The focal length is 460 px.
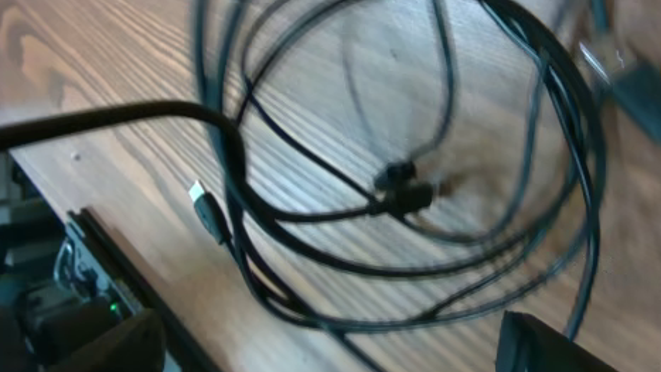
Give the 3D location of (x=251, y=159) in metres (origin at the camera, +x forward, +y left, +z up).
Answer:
(0.289, 0.050, 0.017)

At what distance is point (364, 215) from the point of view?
234mm

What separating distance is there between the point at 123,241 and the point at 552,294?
1.274 feet

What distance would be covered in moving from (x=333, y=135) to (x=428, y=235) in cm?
7.1

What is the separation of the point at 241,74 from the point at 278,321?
0.160 meters

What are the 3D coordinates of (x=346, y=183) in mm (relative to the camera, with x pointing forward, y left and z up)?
(241, -8, 2)

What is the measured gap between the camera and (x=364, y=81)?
220 mm

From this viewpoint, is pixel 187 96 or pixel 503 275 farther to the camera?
pixel 187 96

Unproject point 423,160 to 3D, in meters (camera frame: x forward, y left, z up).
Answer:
(0.206, -0.042, 0.012)

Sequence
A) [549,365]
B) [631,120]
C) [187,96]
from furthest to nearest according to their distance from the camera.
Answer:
[187,96], [631,120], [549,365]

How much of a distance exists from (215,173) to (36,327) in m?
0.198

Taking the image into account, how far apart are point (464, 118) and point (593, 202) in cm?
5.8

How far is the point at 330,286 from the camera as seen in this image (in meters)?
0.264

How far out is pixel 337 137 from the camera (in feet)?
0.782

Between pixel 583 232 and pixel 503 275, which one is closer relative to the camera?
pixel 583 232

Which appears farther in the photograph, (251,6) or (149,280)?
(149,280)

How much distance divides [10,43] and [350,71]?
54.8 centimetres

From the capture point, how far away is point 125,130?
398 millimetres

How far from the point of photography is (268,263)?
299 millimetres

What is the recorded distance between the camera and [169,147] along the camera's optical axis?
1.160 ft

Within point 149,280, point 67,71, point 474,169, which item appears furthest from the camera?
point 67,71

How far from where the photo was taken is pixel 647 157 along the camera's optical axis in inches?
5.87

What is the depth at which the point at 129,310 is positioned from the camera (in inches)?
15.51
